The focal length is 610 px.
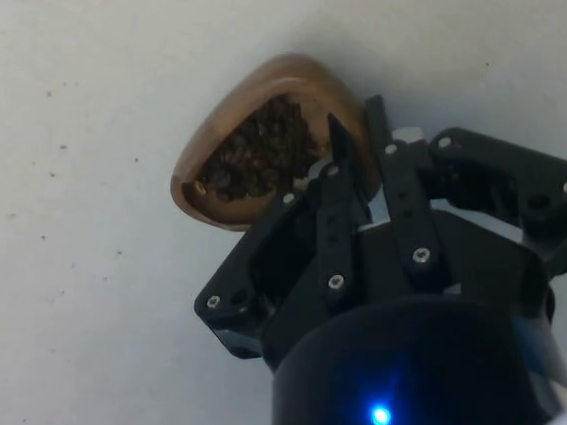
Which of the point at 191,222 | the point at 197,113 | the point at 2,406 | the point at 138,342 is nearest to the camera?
the point at 197,113

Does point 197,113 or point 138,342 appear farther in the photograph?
point 138,342

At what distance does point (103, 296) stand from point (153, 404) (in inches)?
4.89

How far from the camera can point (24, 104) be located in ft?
1.11

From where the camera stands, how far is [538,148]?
31.5 cm

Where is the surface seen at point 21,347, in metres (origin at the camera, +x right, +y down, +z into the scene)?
(-0.202, 0.104, 0.473)

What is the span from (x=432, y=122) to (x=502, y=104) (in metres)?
0.03

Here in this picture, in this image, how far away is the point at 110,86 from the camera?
323 mm

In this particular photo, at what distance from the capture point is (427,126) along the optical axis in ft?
1.03

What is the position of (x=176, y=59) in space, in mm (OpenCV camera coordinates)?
(-54, -77, 309)

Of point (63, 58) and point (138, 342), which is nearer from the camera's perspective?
point (63, 58)

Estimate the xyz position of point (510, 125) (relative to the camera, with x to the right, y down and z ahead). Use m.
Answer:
(0.115, -0.044, 0.309)

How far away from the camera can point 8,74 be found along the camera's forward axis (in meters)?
0.33

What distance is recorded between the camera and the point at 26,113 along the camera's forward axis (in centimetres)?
34.0

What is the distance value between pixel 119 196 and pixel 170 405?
0.21 meters

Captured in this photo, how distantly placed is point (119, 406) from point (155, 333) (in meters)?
0.10

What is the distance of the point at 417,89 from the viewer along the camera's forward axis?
30.4cm

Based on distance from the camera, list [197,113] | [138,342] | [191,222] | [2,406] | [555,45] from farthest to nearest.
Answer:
1. [2,406]
2. [138,342]
3. [191,222]
4. [197,113]
5. [555,45]

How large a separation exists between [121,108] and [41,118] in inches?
1.89

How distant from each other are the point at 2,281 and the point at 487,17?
353mm

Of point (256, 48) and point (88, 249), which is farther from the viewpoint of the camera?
point (88, 249)

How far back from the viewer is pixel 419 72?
0.977ft

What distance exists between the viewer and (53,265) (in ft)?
1.35
